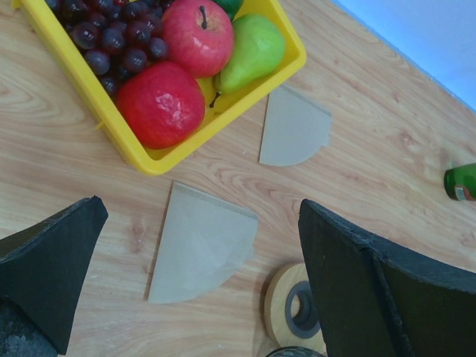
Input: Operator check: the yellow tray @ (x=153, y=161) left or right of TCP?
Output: left
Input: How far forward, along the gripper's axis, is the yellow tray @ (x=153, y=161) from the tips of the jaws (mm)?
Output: 103
